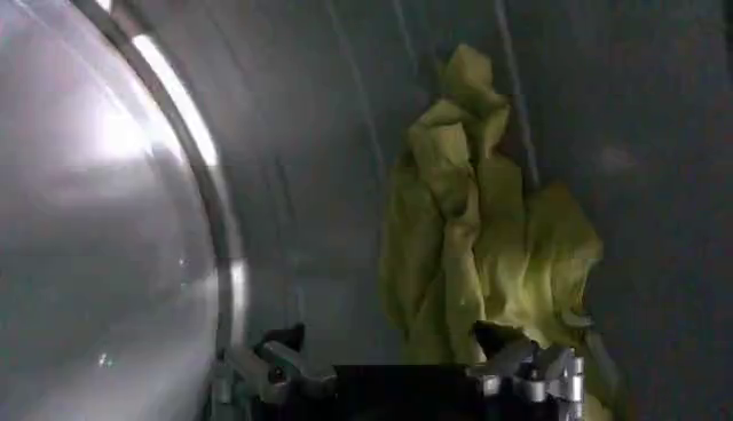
Operator: How far does point x=497, y=195 lie from the point of view of this shot? A rough figure will do. Spell it out.
Robot: Twenty-two centimetres.
Operator: Depth of point x=486, y=190 from the viewer? A rough figure will do. Spell it out.
Robot: Twenty-one centimetres.
Operator: what is distance of point x=502, y=193 to the camera
A rough figure will do. Spell it out.
Robot: Twenty-two centimetres.
Operator: Say how far point x=502, y=193 is from point x=486, y=190. A rough figure will do. Spell it out.
Robot: One centimetre.
